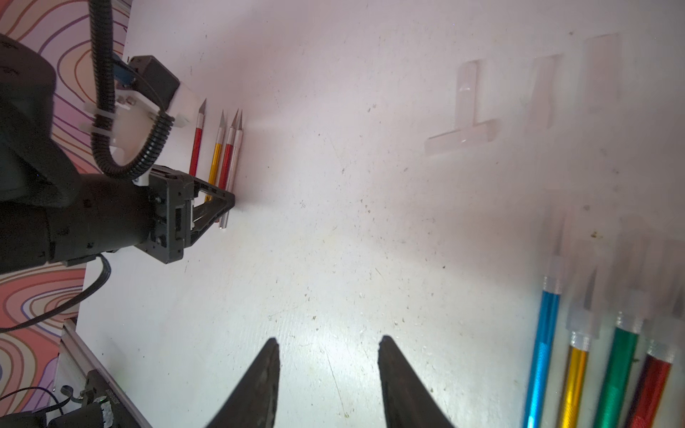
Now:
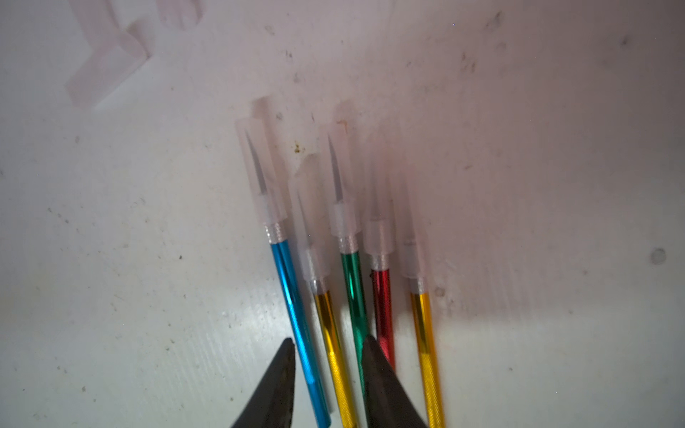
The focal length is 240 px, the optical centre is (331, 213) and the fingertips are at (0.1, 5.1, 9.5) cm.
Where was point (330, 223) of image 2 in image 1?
[615, 300]
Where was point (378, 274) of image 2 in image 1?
[655, 362]
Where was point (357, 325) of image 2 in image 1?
[611, 393]
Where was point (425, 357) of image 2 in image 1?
out of view
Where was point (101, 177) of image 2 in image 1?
[412, 195]
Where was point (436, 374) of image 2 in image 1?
out of view
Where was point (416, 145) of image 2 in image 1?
out of view
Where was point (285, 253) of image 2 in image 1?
[555, 303]
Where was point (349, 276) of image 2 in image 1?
[618, 349]
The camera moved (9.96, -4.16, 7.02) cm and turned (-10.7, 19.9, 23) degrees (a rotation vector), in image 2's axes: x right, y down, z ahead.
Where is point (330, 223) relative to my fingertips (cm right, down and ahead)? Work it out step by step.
Same point in image 1: (615, 300)
Lens distortion: small
Corrected for the turn = (615, 300) rotated by (10.7, -19.9, -23) degrees = (469, 166)
Parallax in x = 469 − 330 = 139 px
Pixels from centre = 469 − 331 = 138 px
Depth = (focal length × move right − pixels from centre × move ahead) ÷ parallax = (240 × 9.96 − 138 × 7.02) ÷ 139 = (2390.4 − 968.76) ÷ 139 = 1421.64 ÷ 139 = 10.2 cm
Right of the camera = (x − centre x) × depth ÷ focal length = (330 − 331) × 10.2 ÷ 240 = 0.0 cm
Down from the camera = (y − centre y) × depth ÷ focal length = (223 − 213) × 10.2 ÷ 240 = 0.4 cm
From the fingertips = (right, down, depth) − fingertips = (0.0, 0.4, 10.2) − (0.1, 5.1, 9.5) = (-0.1, -4.7, 0.7) cm
Between the fingers? no
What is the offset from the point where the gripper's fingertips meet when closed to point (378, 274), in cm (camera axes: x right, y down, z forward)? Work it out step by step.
Same point in image 1: (655, 362)
Lens distortion: small
Corrected for the turn = (655, 362) rotated by (10.7, -19.9, -23) degrees = (497, 196)
Parallax in x = 497 − 378 = 119 px
Pixels from centre = 497 − 331 = 166 px
Depth = (focal length × move right − pixels from centre × move ahead) ÷ parallax = (240 × 9.96 − 166 × 7.02) ÷ 119 = (2390.4 − 1165.32) ÷ 119 = 1225.08 ÷ 119 = 10.3 cm
Right of the camera ≈ 2.0 cm
Down from the camera ≈ 2.4 cm
From the fingertips = (right, down, depth) − fingertips = (2.0, 2.4, 10.3) − (0.1, 5.1, 9.5) = (1.9, -2.7, 0.8) cm
Between the fingers? no
